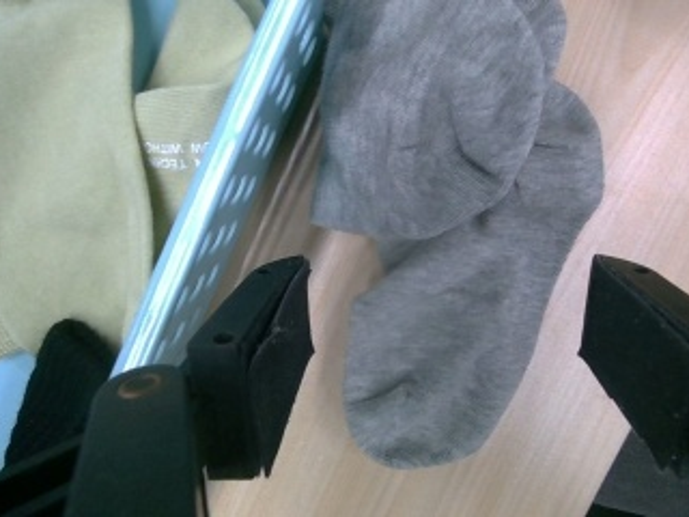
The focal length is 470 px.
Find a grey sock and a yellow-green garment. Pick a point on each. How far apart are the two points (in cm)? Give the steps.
Grey sock: at (436, 65), depth ≈ 13.6 cm
Yellow-green garment: at (52, 126), depth ≈ 14.1 cm
Gap across the image ≈ 11.7 cm
Depth gap = 14.1 - 13.6 = 0.5 cm
Distance = √(gap across the image² + depth gap²) = √(11.7² + 0.5²) = 11.7 cm
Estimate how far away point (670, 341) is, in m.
0.07
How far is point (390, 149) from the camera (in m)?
0.14
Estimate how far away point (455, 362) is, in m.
0.17
